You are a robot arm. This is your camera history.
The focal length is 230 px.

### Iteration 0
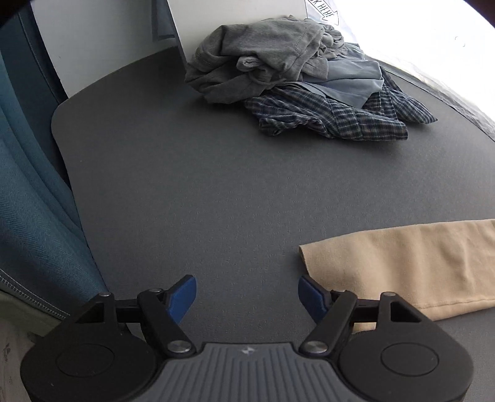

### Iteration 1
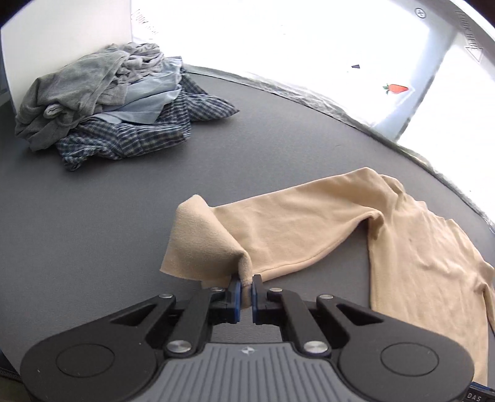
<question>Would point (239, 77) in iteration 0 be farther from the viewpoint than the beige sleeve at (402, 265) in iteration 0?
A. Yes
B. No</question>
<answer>A.</answer>
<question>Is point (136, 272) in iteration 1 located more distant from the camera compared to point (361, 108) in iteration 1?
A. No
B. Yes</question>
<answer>A.</answer>
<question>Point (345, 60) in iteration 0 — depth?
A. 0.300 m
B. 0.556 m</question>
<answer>A.</answer>
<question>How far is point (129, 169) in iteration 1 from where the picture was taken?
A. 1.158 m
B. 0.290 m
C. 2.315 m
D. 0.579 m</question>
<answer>B.</answer>
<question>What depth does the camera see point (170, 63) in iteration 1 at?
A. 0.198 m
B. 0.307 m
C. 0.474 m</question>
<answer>C.</answer>
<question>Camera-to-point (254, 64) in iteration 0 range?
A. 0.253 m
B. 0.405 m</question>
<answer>A.</answer>
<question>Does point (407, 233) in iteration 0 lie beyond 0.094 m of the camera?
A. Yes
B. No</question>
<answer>A.</answer>
